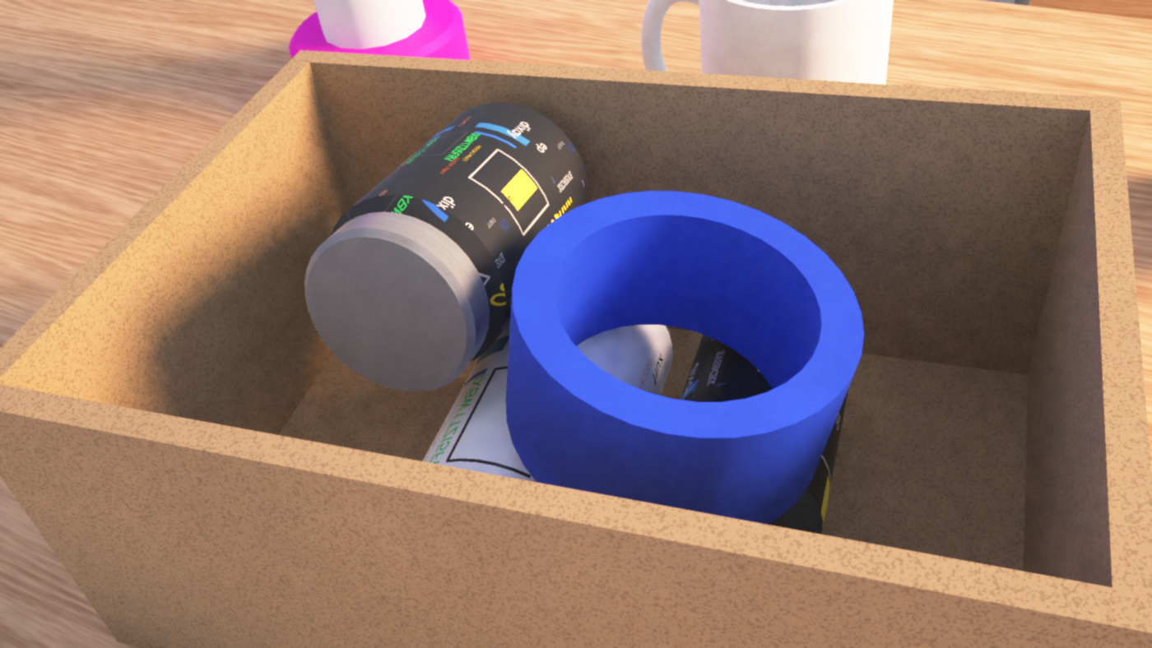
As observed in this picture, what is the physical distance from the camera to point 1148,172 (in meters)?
0.507

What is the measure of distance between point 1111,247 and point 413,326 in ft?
0.646

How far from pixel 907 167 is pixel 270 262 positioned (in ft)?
0.783

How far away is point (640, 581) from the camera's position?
247mm

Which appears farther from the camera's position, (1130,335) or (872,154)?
(872,154)

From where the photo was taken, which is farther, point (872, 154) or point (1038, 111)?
point (872, 154)

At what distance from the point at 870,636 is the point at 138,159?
1.722ft

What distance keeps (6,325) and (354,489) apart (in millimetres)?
340

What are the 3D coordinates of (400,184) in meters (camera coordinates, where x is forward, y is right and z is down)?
(0.333, -0.054, -0.043)

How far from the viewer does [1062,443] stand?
0.303 m

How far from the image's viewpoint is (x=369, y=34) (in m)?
0.612

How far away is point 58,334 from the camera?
0.317m

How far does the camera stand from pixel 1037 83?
0.576m

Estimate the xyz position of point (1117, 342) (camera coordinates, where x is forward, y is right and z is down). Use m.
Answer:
(0.262, 0.132, 0.005)

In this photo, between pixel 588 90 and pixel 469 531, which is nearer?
pixel 469 531

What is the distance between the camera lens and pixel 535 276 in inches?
12.05

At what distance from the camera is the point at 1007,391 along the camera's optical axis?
0.410m

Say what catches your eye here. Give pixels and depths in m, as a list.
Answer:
- jar [442,247]: 0.314 m
